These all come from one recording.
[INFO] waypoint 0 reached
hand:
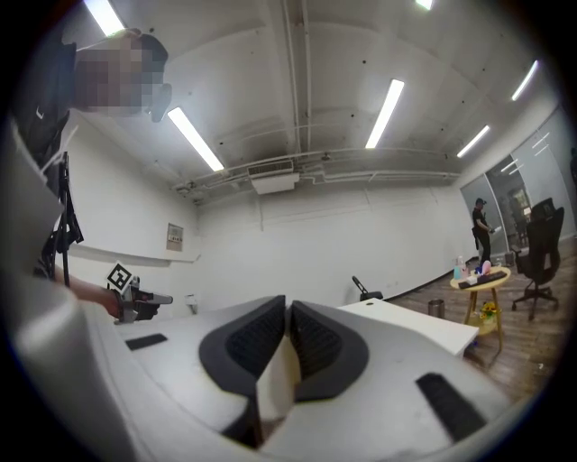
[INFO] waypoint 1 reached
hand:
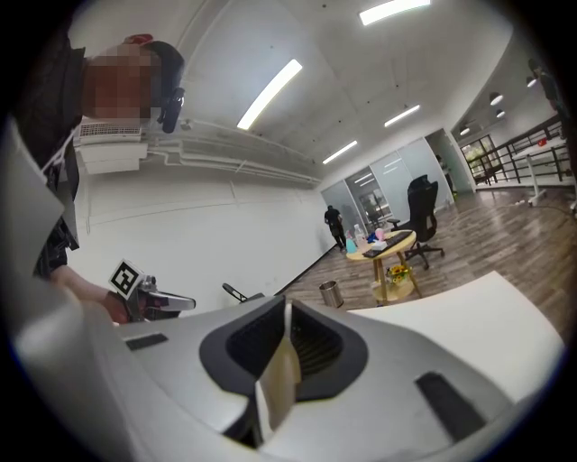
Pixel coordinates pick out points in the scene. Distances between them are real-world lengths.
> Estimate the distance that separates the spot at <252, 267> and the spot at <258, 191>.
roughly 1.89 m
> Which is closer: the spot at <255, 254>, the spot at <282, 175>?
The spot at <255, 254> is in front.
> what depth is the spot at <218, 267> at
That's 2.08 m.
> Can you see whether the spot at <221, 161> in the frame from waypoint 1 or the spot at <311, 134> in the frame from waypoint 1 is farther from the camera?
The spot at <311, 134> in the frame from waypoint 1 is the more distant one.
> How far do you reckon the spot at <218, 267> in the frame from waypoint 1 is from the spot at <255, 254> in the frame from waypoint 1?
Roughly 0.79 m.
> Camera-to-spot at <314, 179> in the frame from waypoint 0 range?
Close to 2.71 m.
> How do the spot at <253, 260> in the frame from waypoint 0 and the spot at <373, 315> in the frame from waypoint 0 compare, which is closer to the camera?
I'd say the spot at <373, 315> in the frame from waypoint 0.
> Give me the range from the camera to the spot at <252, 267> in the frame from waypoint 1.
It's 2.53 m away.
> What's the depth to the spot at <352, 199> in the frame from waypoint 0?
Around 3.08 m.
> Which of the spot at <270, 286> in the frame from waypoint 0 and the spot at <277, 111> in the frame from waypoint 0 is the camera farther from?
The spot at <270, 286> in the frame from waypoint 0 sits farther back.
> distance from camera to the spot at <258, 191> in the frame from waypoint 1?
It's about 3.37 m away.
